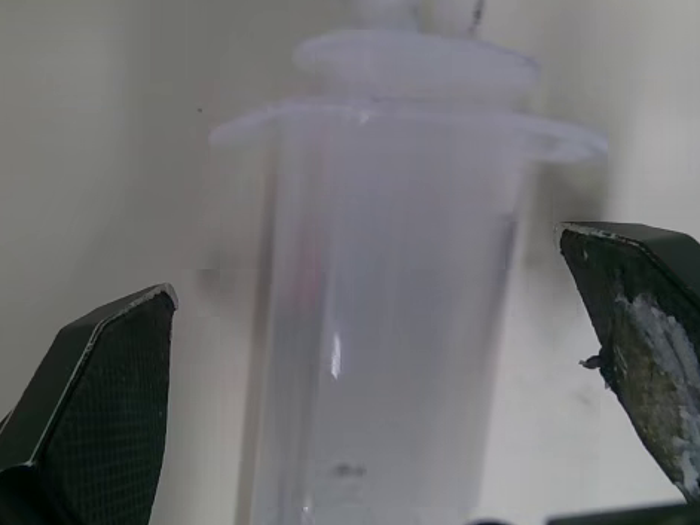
Q: What's the distance to the point at (49, 491) from the camera position? A rough figure will do.
A: approximately 6 centimeters
Q: Less than 6.8 centimeters from the camera: is that where the point at (256, 225) is?
A: no
Q: For this image, determine the depth of the point at (20, 430). A rough figure will do.
A: approximately 6 centimeters
Q: Which of the point at (657, 298) or the point at (98, 180) is the shorter distance from the camera?
A: the point at (657, 298)
Q: In this picture, how far from the camera is the point at (626, 128)? A rough figure will do.
A: approximately 11 centimeters
Q: What's the distance from my viewpoint to the point at (192, 365)? A rough figure will do.
A: approximately 11 centimeters
Q: Distance, the point at (626, 128) to the point at (20, 430)? A rough figure will do.
A: approximately 11 centimeters
